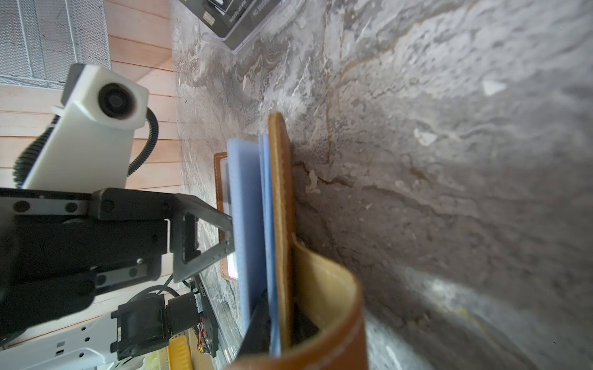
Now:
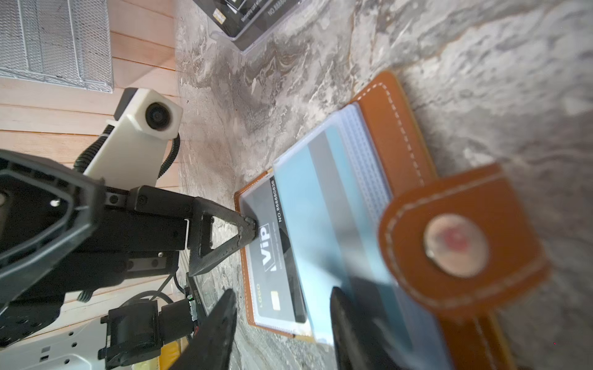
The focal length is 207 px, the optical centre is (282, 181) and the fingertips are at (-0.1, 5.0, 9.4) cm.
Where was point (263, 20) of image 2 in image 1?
[249, 20]
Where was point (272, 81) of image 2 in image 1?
[260, 78]
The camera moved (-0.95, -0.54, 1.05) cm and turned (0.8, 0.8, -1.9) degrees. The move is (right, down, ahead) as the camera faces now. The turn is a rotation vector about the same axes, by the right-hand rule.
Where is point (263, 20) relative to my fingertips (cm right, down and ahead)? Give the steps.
In image 1: (249, 20)
Lens distortion: small
Corrected for the turn = (249, 20) rotated by (-0.8, -0.8, 1.9) degrees = (252, 23)
Disparity in x = 252 − 263 = -11 px
Pixels from centre = 252 − 282 = -30 px
Depth = (focal length × move right − pixels from centre × move ahead) / disparity = (207 × (-0.95) − (-30) × 1.05) / (-11) = (-196.65 − (-31.5)) / (-11) = -165.15 / (-11) = 15.0 cm
Right of the camera ≈ -1.4 cm
Down from the camera ≈ -10.9 cm
From the fingertips = (right, down, depth) − fingertips = (-1.4, -10.9, 15.0) − (-0.1, 5.0, 9.4) = (-1.3, -15.9, 5.6) cm
Would the fingertips close on that exact spot? no
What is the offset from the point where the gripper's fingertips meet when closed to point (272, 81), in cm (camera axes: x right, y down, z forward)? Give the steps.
In image 1: (260, 78)
Lens distortion: small
Corrected for the turn = (260, 78) rotated by (-0.8, -0.8, 1.9) degrees = (261, 81)
Disparity in x = 261 − 272 = -11 px
Pixels from centre = 261 − 282 = -21 px
Depth = (focal length × move right − pixels from centre × move ahead) / disparity = (207 × (-0.95) − (-21) × 1.05) / (-11) = (-196.65 − (-22.05)) / (-11) = -174.6 / (-11) = 15.9 cm
Right of the camera ≈ -0.8 cm
Down from the camera ≈ -7.2 cm
From the fingertips = (right, down, depth) − fingertips = (-0.8, -7.2, 15.9) − (-0.1, 5.0, 9.4) = (-0.7, -12.2, 6.5) cm
Would the fingertips close on that exact spot? no
